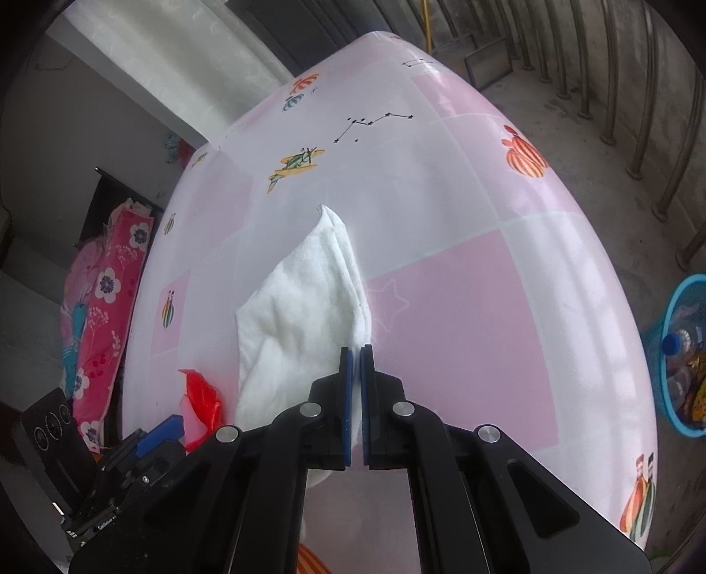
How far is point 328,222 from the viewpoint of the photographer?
0.157 metres

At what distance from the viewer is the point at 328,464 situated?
0.206 ft

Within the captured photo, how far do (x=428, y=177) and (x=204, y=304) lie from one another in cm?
20.4

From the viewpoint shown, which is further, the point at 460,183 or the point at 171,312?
the point at 171,312

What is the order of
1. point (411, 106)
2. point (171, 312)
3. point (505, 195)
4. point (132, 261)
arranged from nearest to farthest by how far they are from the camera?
point (505, 195) < point (411, 106) < point (171, 312) < point (132, 261)

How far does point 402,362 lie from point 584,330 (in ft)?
0.254

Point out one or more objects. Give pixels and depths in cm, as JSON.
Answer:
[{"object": "soft white cloth", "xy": [305, 309], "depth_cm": 13.9}]

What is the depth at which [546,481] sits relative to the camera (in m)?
0.041

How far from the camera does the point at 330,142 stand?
205 millimetres

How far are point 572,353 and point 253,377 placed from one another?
0.152 meters

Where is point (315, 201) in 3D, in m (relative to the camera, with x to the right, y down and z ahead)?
(-0.032, -0.063, 0.180)

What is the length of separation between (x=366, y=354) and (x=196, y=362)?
0.541ft

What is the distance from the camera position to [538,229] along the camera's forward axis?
0.324ft

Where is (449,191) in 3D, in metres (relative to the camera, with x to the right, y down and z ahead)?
(0.046, -0.051, 0.128)

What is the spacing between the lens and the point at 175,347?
21.6 centimetres

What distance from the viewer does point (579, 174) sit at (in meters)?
0.480

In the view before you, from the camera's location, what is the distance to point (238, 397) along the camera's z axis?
5.35 inches

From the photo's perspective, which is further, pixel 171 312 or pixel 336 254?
pixel 171 312
